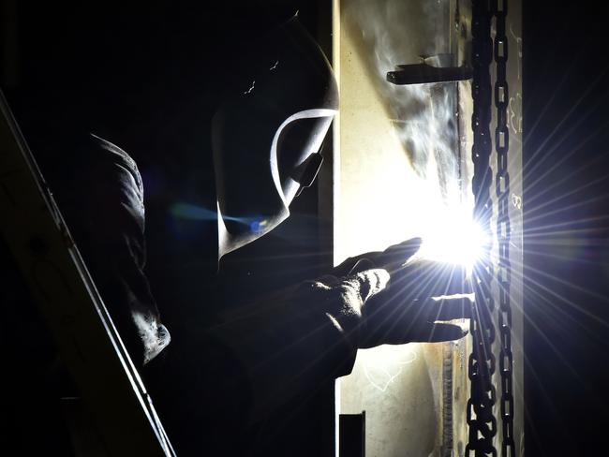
Before I do anything, I need to know how wide the black welding glove at [395, 297] is. In cm, please. 12.8
Tell me how far it is between the welding helmet at [270, 132] and the black welding glove at [395, 297]. In cm, please. 26.7
What would the welding helmet measure tip to tip, in cm? 30.5
